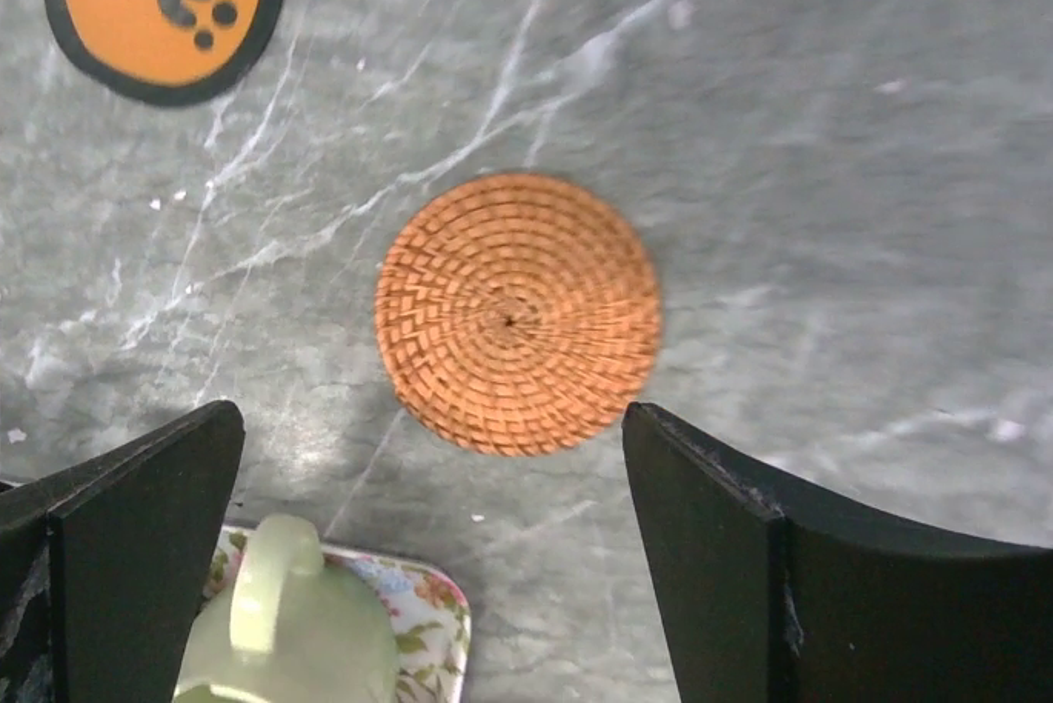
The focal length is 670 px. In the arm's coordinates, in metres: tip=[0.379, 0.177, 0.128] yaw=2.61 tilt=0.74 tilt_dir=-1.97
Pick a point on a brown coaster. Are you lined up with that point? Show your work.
Brown coaster: at (518, 296)
Where the gripper would land if lowered straight down: (476, 340)
Gap right in the image ≈ 0.015 m
Gap up in the image ≈ 0.017 m
Image right, in the arm's axes = (cos(yaw), sin(yaw)) = (cos(2.61), sin(2.61)) = (-0.862, 0.507)
Image up, in the arm's axes = (-sin(yaw), cos(yaw)) = (-0.507, -0.862)
Move = gap right × image right + gap up × image up = 0.015 × (-0.862, 0.507) + 0.017 × (-0.507, -0.862) = (-0.022, -0.007) m
New position = tip + move = (0.379, 0.177) + (-0.022, -0.007) = (0.357, 0.170) m
Distance to move = √((-0.022)² + (-0.007)²) = 0.023 m
Lined up (within 0.02 m)? 0.023 ≥ 0.02, so no
